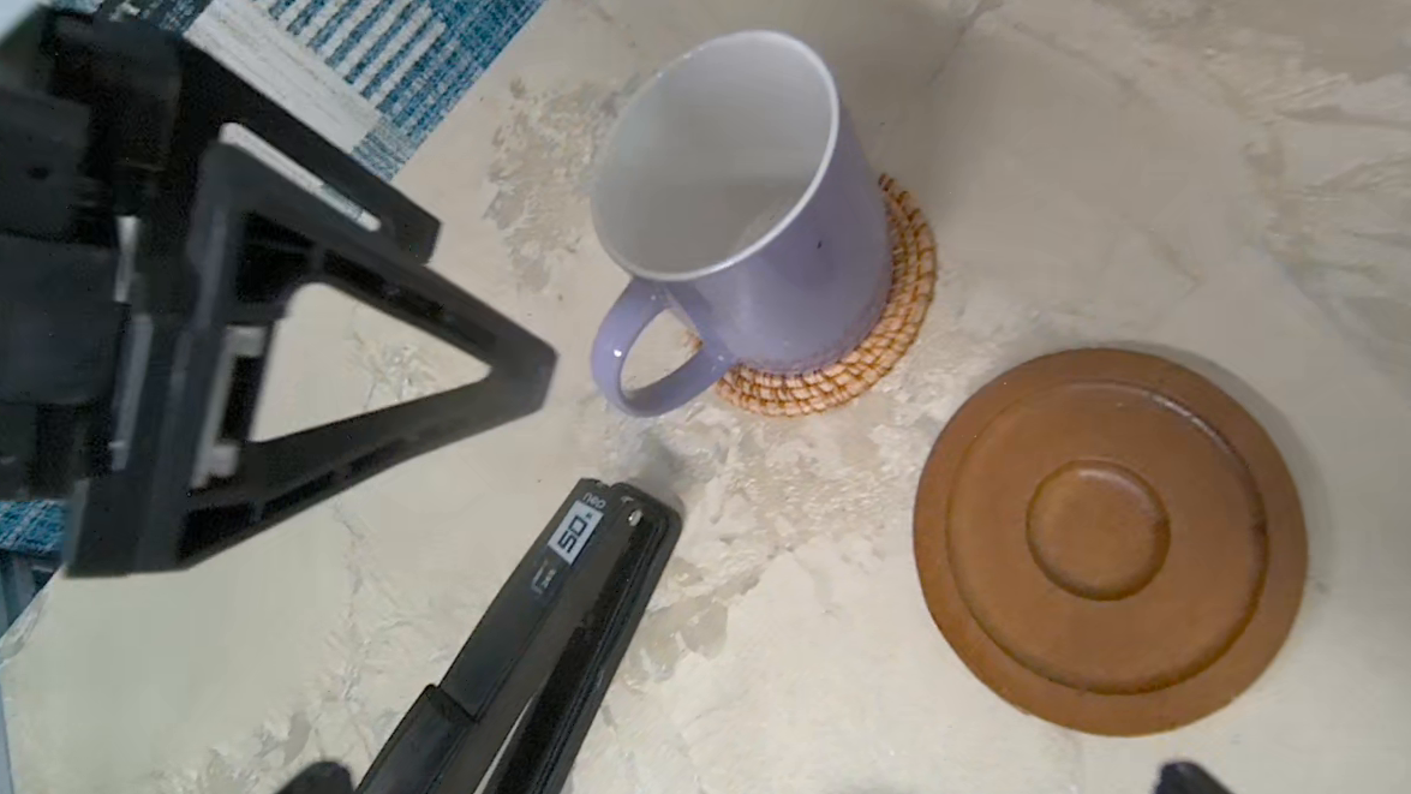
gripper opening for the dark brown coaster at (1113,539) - 10.9 cm
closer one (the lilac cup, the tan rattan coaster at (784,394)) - The lilac cup
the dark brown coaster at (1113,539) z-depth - 24.7 cm
